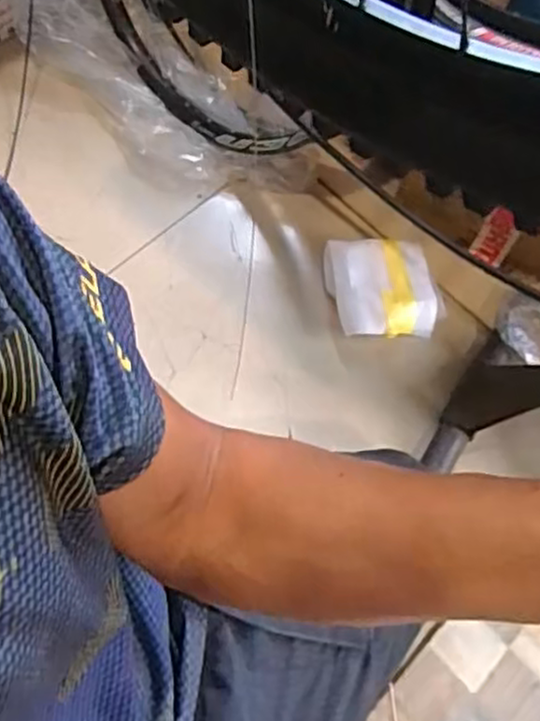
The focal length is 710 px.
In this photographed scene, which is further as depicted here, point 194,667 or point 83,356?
point 194,667

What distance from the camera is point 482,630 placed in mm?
910

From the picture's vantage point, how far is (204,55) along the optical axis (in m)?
1.12

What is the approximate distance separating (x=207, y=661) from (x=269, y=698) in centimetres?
6.3

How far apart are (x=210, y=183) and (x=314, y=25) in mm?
748

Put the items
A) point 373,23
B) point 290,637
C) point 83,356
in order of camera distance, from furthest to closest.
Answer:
point 290,637
point 373,23
point 83,356

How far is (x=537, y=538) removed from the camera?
29.8cm

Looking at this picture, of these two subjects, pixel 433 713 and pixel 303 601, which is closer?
pixel 303 601

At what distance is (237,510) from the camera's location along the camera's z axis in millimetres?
376

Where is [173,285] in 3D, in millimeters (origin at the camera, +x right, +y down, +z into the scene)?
(-143, -113, 1021)

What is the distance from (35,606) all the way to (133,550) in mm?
114

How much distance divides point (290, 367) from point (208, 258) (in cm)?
20.1

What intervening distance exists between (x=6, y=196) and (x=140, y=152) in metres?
0.85

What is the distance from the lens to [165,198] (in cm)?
106.2

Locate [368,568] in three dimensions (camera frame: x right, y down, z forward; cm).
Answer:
(4.2, 8.7, 34.0)

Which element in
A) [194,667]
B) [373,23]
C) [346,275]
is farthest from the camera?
[346,275]

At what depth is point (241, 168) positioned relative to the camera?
104.9 cm

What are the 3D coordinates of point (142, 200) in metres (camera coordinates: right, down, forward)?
(-0.199, -0.250, 1.061)

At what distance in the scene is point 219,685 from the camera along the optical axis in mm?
561

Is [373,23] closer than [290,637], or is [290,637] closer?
[373,23]

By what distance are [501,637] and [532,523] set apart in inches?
26.75

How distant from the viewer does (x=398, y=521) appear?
1.092 ft

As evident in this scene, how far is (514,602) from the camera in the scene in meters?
0.31
